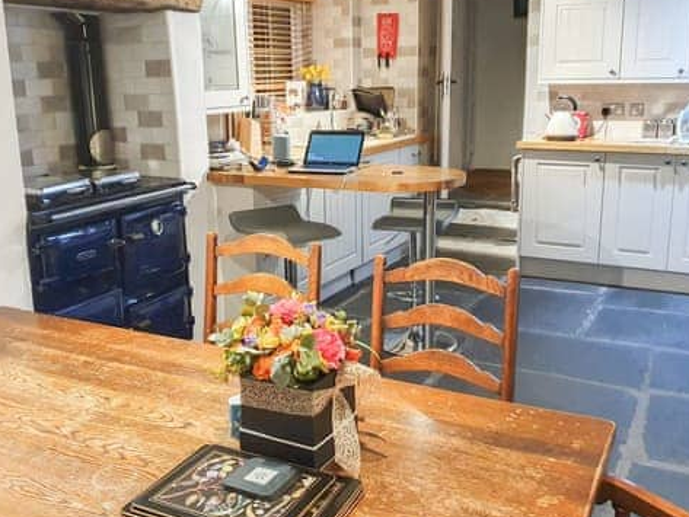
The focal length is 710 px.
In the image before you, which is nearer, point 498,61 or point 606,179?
point 606,179

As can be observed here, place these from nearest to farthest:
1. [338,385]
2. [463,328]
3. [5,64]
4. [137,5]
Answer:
[338,385]
[463,328]
[5,64]
[137,5]

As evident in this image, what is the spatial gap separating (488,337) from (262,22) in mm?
4032

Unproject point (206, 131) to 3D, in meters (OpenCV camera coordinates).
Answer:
(-0.72, -0.66, 3.64)

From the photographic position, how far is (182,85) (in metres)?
3.44

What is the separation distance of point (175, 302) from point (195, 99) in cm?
102

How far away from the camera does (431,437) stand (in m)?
1.42

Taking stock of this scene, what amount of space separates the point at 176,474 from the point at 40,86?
2613 millimetres

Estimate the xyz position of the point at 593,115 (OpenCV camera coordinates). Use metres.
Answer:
(1.78, -1.02, 5.04)

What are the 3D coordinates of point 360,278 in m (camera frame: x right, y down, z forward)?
(0.12, 0.15, 5.10)

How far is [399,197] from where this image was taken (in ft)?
14.4

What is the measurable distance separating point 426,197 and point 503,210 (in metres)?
2.88

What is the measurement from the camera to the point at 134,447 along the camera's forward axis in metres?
1.39

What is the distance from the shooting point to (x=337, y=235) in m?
3.33

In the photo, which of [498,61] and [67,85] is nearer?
[67,85]

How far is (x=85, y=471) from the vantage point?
131 centimetres

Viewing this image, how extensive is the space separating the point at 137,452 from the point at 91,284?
1766mm

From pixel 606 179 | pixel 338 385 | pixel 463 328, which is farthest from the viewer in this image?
pixel 606 179

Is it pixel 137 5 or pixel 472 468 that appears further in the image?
pixel 137 5

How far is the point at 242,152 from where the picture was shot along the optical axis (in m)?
4.11

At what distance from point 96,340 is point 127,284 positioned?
124 cm

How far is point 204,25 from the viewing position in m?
3.66

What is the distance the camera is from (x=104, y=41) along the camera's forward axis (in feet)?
11.5
